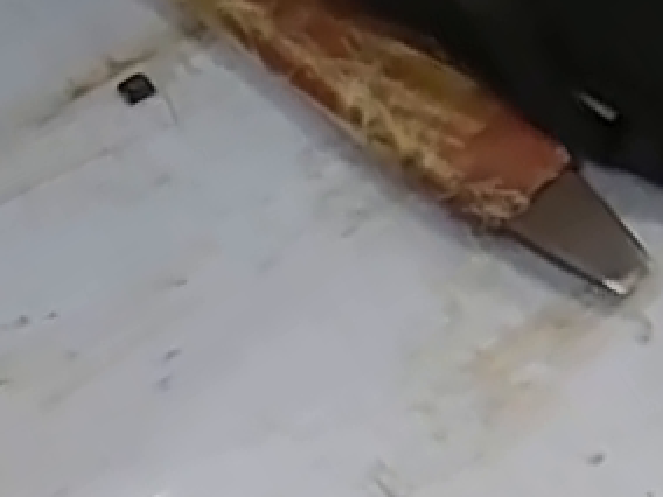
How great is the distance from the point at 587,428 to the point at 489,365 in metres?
0.03

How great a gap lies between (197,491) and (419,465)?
5.1cm

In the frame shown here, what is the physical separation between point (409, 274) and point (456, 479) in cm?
5.4

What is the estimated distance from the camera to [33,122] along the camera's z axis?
14.20 inches

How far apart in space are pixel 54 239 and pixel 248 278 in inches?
1.96

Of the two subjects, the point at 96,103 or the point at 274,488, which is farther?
the point at 96,103

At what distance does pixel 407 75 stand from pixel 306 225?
4.7cm

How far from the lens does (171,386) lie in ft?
1.06

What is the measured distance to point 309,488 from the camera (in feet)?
1.02

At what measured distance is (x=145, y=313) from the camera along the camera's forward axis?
332 millimetres

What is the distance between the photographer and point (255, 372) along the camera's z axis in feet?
1.07

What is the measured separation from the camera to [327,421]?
32.0 centimetres

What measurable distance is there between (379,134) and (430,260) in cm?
3.5

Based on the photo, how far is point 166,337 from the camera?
12.96 inches

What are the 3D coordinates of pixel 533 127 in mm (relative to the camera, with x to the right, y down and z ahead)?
(52, -31, 347)

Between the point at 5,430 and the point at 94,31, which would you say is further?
the point at 94,31

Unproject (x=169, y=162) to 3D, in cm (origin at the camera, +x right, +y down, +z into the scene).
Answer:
(-4.3, -2.3, 35.7)

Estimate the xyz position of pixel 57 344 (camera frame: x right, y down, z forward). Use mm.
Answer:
(-65, 23, 326)

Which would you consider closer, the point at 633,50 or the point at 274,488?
the point at 274,488

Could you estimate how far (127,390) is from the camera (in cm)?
32.1

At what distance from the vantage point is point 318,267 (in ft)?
1.12
